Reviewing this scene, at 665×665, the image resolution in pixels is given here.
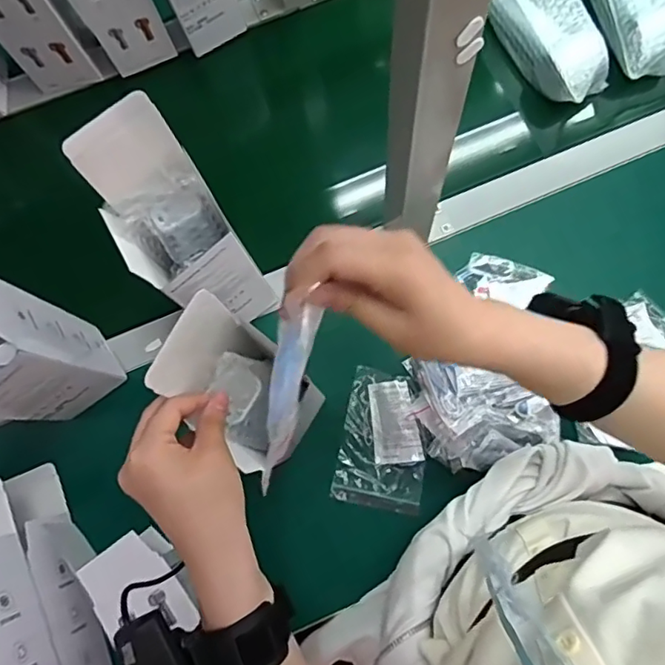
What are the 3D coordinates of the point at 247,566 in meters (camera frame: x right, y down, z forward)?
(-0.050, 0.140, 0.335)

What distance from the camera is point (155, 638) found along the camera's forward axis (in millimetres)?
314

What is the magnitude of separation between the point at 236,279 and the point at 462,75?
25.9 centimetres

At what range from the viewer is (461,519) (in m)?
0.44

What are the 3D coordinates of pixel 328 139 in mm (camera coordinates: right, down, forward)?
(-6, -341, 960)

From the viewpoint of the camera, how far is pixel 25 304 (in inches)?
18.35

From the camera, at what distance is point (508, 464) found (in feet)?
1.46

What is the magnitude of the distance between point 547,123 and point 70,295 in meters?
0.75

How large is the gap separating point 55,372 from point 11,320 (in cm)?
6.4

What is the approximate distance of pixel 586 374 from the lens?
0.30m

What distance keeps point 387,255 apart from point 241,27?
53.0cm

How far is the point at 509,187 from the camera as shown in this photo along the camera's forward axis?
0.76 meters

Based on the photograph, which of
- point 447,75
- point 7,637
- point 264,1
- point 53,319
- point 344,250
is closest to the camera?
point 344,250

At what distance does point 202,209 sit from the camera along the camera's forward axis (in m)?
0.45

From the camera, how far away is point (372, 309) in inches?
11.04

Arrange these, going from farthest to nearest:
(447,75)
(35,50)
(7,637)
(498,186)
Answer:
(498,186), (35,50), (7,637), (447,75)

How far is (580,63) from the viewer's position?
22.33 inches

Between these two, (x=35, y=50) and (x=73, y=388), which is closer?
(x=73, y=388)

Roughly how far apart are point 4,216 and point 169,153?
1.693ft

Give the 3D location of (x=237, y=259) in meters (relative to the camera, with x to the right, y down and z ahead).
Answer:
(-0.083, -0.064, 0.488)

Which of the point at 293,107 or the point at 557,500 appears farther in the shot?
the point at 293,107

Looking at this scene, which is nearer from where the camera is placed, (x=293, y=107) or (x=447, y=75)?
(x=447, y=75)

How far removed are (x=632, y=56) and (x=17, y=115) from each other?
2.348ft
